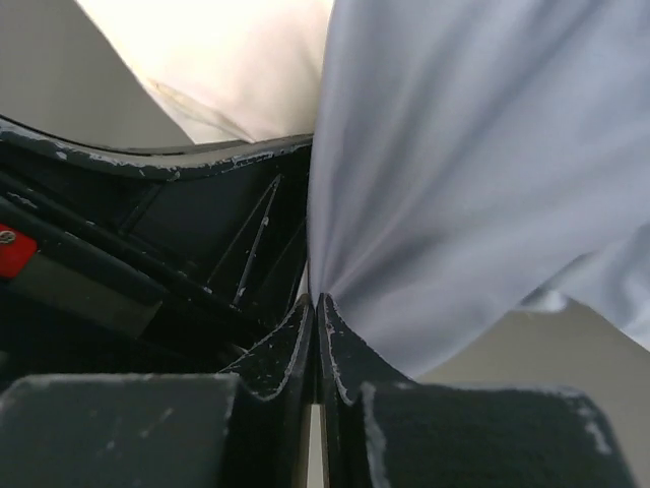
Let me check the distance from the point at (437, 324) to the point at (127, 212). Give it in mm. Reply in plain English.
The point at (437, 324) and the point at (127, 212) sit about 146 mm from each other.
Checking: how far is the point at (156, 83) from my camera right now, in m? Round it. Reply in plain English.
In camera coordinates, the point at (156, 83) has a depth of 0.16 m.
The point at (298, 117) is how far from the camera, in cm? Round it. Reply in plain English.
The camera sees the point at (298, 117) at a depth of 16 cm.
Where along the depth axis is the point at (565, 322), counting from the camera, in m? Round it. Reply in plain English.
The distance from the camera to the point at (565, 322) is 0.25 m.
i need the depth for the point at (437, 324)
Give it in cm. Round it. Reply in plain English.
From the lens, the point at (437, 324) is about 19 cm away.
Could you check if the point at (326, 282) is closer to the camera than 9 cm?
nope
